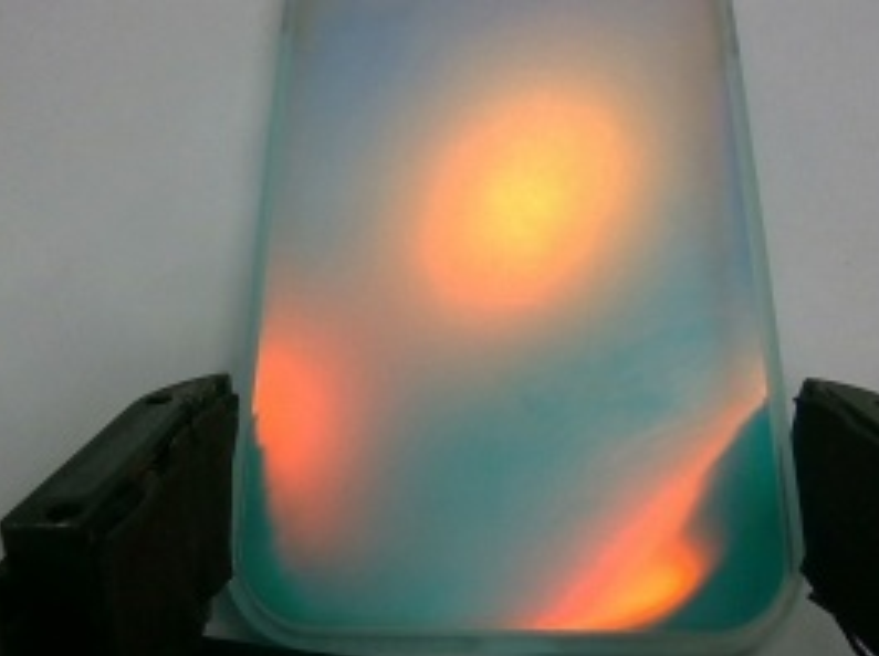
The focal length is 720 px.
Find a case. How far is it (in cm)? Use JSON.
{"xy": [512, 316], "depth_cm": 10.1}
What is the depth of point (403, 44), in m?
0.128
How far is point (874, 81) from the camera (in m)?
0.127
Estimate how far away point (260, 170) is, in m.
0.120
